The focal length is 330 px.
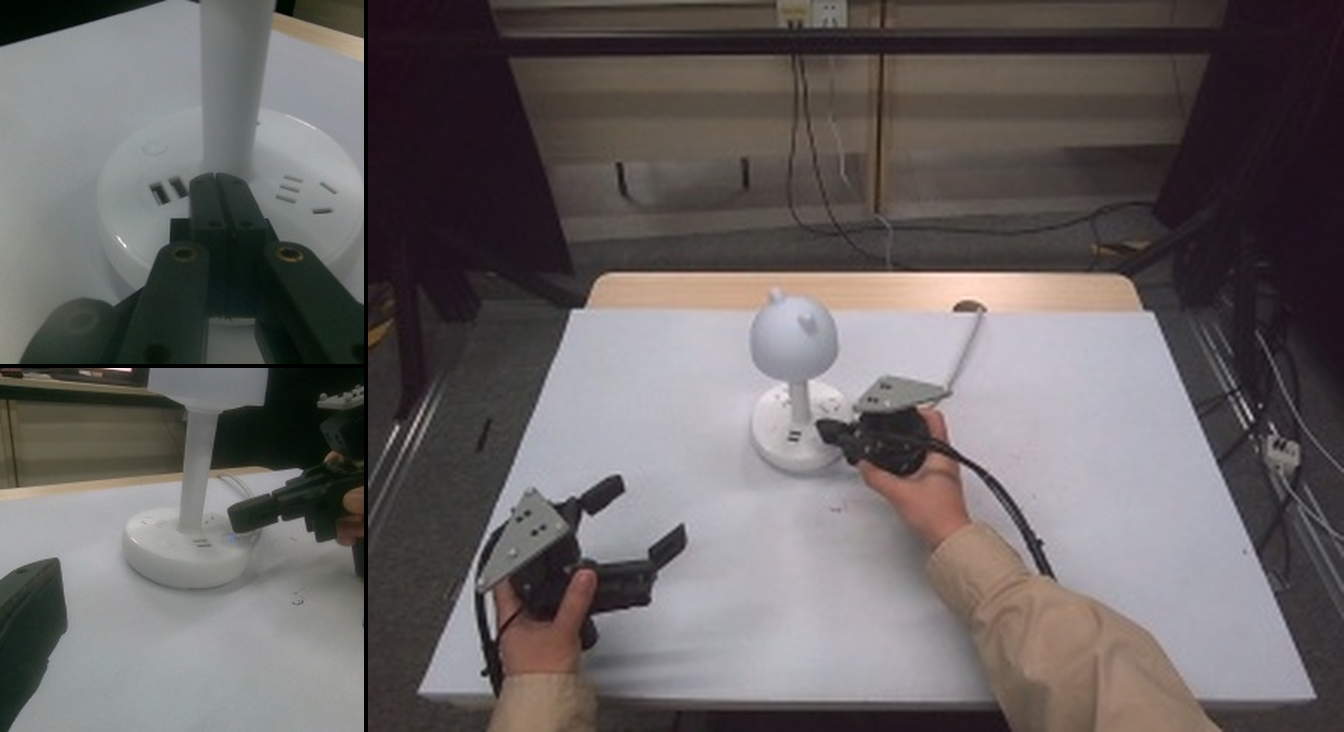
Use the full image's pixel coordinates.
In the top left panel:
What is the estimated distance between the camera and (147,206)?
13.1 centimetres

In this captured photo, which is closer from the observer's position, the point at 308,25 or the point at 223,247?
the point at 223,247

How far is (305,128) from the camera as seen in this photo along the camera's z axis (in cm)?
16.2

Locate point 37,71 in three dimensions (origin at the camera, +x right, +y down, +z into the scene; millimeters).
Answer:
(-131, -100, 299)

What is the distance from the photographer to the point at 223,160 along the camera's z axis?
0.405 feet

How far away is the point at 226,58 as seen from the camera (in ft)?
0.329

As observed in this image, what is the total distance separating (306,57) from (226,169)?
21.6 cm

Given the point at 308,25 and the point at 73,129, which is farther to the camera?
the point at 308,25

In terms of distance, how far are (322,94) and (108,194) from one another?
0.184 meters

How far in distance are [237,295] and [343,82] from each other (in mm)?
233

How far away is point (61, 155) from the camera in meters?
0.207

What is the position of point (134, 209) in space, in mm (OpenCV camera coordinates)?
(-19, 11, 130)

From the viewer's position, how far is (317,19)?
1376 millimetres

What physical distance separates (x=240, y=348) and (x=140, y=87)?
8.25 inches

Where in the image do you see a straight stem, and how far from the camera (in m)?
(232, 84), 0.106 m

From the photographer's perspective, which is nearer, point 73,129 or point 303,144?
point 303,144

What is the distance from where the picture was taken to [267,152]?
0.150 metres

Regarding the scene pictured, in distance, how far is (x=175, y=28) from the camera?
36.4 cm
